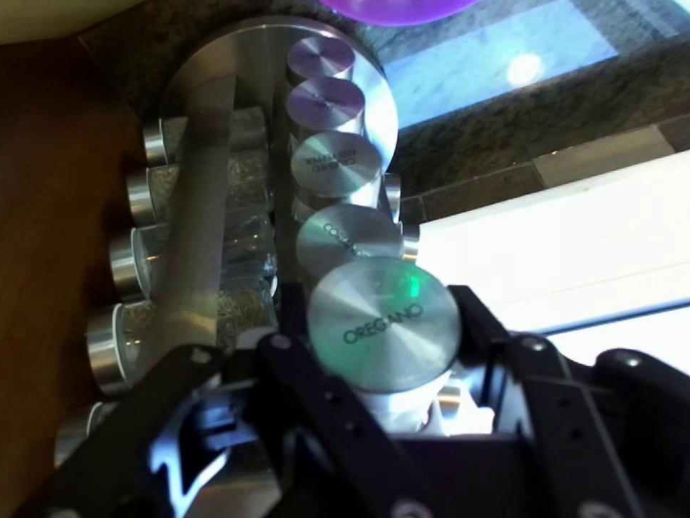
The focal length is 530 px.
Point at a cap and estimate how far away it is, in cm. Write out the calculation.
Pixel: (321, 56)
Opposite edges: (287, 62), (354, 54)
Apparent size = √((354 − 287)² + (62 − 54)²) = 67 px
Real size ≈ 4.5 cm
Depth = focal length × real size / apparent size = 530 × 4.5 / 67 = 35.6 cm
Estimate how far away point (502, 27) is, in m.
0.387
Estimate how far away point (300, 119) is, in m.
0.287
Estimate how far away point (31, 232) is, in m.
0.294
